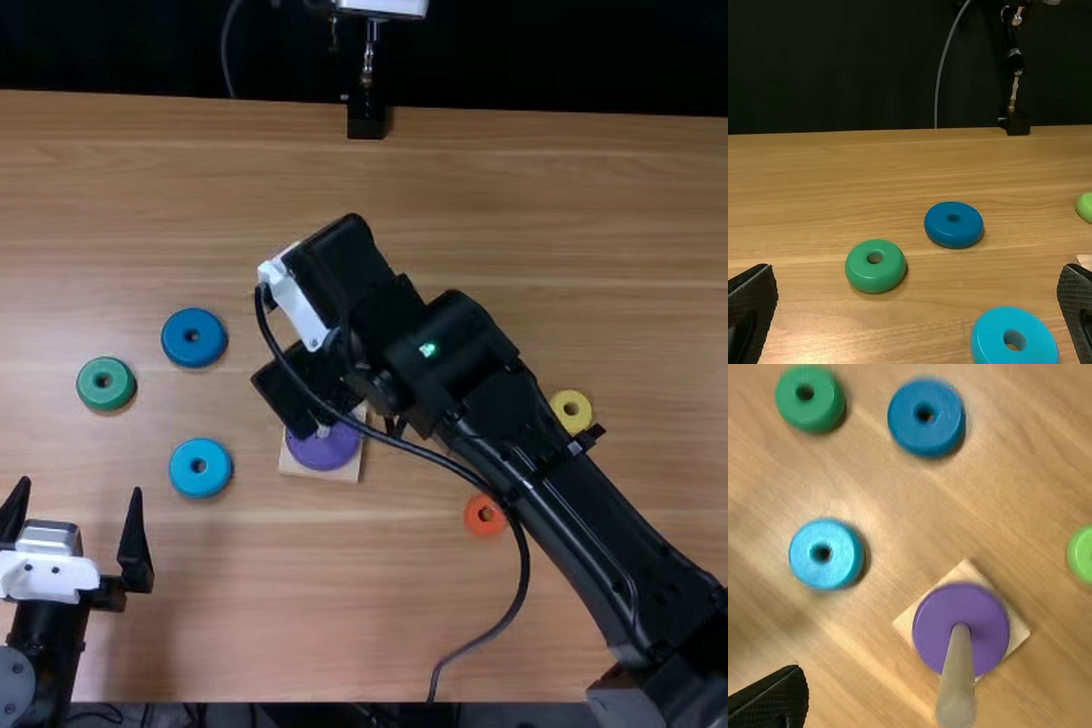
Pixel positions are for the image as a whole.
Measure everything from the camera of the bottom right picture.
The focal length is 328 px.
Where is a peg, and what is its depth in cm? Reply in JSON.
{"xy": [957, 667], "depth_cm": 14.7}
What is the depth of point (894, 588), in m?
0.29
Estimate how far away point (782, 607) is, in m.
0.29
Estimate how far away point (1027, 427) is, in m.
0.29
